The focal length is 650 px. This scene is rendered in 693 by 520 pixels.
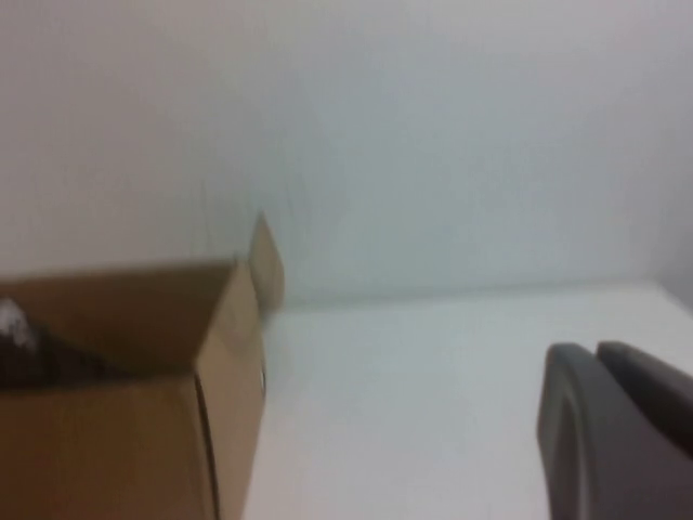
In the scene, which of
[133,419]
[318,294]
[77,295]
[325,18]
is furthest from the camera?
[318,294]

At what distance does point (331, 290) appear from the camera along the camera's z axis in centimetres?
78.9

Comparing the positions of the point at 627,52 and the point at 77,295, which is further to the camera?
the point at 627,52

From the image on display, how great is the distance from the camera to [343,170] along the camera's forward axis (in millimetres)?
734

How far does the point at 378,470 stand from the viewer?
475mm

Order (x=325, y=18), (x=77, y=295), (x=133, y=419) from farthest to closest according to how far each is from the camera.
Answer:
(x=325, y=18), (x=77, y=295), (x=133, y=419)

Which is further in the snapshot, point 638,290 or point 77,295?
point 638,290

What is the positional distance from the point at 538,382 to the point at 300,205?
13.09 inches

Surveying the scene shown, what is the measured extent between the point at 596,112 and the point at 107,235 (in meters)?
0.565

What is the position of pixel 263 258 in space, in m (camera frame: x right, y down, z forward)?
(-0.081, -0.010, 0.718)

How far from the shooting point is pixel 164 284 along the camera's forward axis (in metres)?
0.571

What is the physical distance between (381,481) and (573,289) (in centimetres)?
40.6

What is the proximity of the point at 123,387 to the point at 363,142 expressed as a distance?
441 mm

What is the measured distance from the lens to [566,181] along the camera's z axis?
73.3 centimetres

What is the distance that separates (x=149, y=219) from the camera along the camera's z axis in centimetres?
76.3

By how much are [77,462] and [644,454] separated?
35.3 cm

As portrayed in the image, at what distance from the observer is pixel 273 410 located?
571 millimetres

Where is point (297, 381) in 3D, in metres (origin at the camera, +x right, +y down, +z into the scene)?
(-0.038, 0.108, 0.614)

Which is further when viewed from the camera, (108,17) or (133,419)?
(108,17)

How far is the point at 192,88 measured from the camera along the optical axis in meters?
0.703

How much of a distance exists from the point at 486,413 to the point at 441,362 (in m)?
0.098

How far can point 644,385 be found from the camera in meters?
0.099

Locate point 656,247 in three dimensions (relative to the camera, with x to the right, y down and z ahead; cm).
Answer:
(36.9, -2.3, 75.9)
